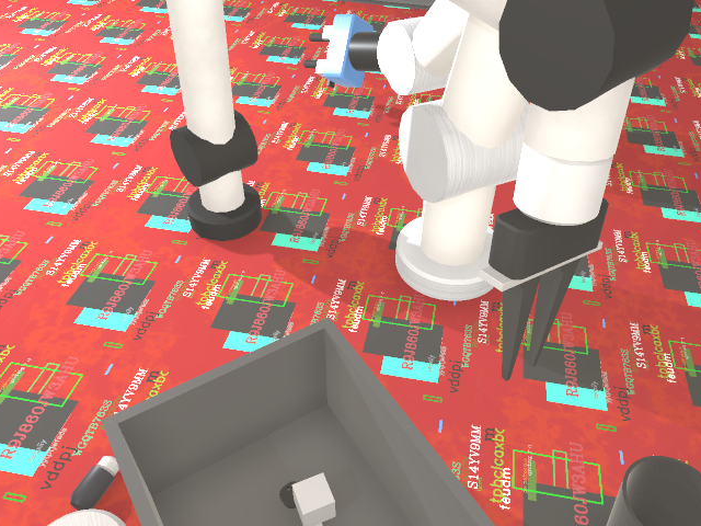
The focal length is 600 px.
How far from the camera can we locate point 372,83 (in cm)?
114.3

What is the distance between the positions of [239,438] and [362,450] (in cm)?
11.6

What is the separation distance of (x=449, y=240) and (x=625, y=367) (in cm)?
24.0

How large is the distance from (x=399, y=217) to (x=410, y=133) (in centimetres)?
21.4

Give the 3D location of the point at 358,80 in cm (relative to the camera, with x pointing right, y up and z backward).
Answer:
(1.4, 29.6, -98.0)

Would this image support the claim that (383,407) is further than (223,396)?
No

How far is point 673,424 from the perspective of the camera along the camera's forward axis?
0.60m

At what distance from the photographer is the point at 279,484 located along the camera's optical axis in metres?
0.55

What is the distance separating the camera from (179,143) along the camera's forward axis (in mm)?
736

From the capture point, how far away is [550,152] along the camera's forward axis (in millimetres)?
354

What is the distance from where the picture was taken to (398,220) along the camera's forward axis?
2.758ft

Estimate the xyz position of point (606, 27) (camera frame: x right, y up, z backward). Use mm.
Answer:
(126, 115, -291)

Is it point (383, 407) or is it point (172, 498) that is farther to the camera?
point (172, 498)

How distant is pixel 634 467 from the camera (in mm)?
459

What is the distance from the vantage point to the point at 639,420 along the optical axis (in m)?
0.60

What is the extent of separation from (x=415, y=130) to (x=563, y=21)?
32.8 cm

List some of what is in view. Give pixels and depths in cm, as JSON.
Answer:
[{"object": "plug", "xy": [94, 483], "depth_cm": 53.7}, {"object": "block", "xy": [313, 500], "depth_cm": 51.0}]

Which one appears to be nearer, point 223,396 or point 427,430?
point 223,396
